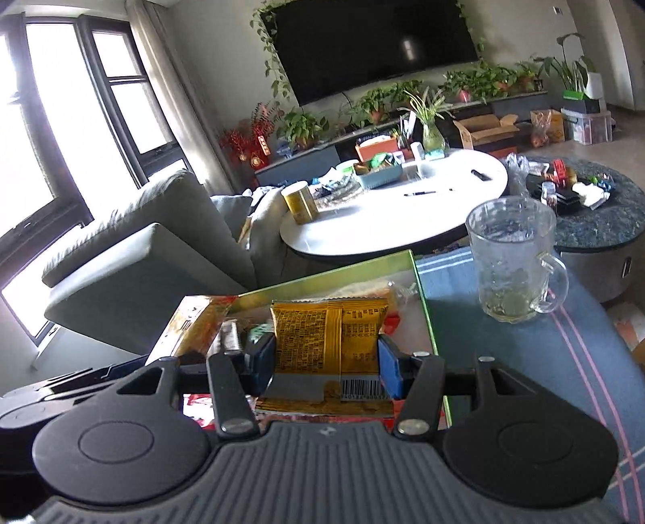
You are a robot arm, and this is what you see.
So how far away from us is the blue cloth located at (524,363) in this picture?
0.21 metres
Looking at this photo, would you say the yellow snack packet located at (328,339) is nearer to the camera than the surface at (318,144)? Reply YES or NO.
YES
In terms of distance to the camera, which is greater: the surface at (296,442) or the surface at (285,59)?
the surface at (285,59)
